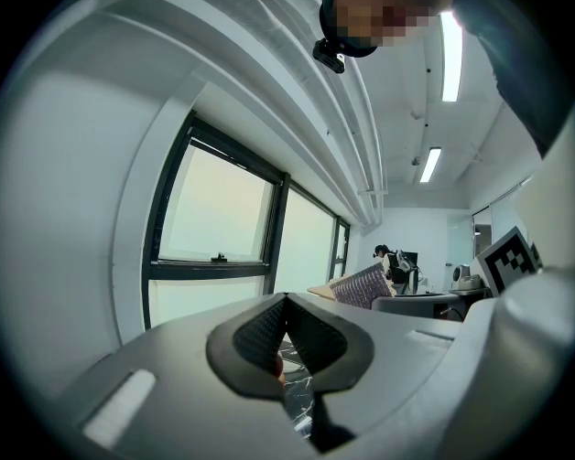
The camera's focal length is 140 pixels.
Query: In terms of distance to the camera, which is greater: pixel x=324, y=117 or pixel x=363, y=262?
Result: pixel x=363, y=262
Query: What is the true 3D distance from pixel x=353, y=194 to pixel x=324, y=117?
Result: about 151.4 cm
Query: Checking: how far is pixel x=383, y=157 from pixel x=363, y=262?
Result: about 268.9 cm
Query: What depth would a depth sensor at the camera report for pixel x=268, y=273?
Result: about 116.2 cm
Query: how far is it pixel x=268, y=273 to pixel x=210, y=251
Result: about 53.2 cm
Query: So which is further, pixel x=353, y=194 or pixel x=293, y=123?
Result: pixel x=353, y=194
